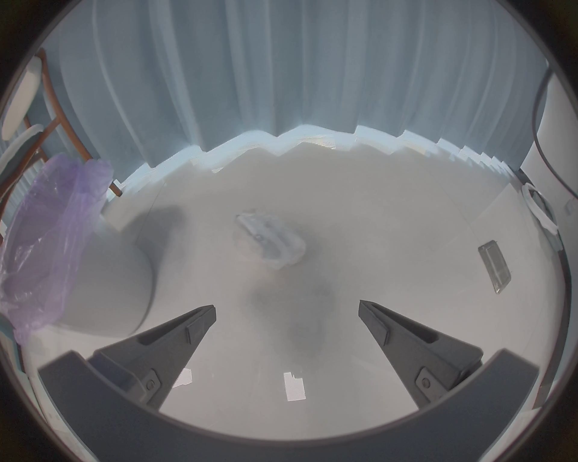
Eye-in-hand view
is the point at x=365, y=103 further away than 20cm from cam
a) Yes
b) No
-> a) Yes
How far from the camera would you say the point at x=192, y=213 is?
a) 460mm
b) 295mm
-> b) 295mm
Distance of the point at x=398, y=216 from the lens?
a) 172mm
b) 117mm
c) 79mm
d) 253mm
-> d) 253mm
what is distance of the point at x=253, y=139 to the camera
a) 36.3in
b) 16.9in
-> b) 16.9in
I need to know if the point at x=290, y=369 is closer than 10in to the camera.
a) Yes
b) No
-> a) Yes
